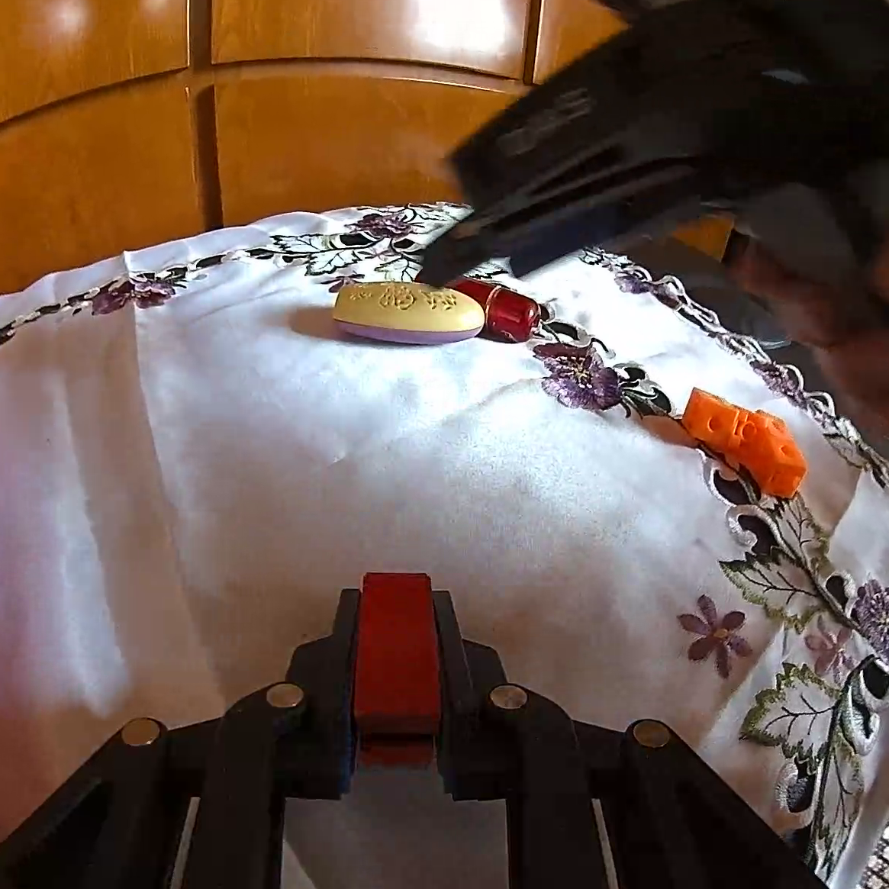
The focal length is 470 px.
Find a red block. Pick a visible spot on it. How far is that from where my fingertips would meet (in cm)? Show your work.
Where the fingertips would meet: at (391, 605), depth ≈ 13.1 cm
Red block: at (397, 699), depth ≈ 7.7 cm
Forward = object depth - fingertip depth = 7.7 - 13.1 = -5.4 cm
Right of the fingertips ≈ 0.1 cm
Down from the fingertips ≈ 0.3 cm
Total distance = √(forward² + right² + down²) = √((-5.4)² + 0.1² + 0.3²) = 5.4 cm
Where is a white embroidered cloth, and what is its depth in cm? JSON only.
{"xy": [172, 462], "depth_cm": 15.8}
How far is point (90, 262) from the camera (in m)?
0.348
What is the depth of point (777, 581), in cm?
13.2
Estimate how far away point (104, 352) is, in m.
0.208
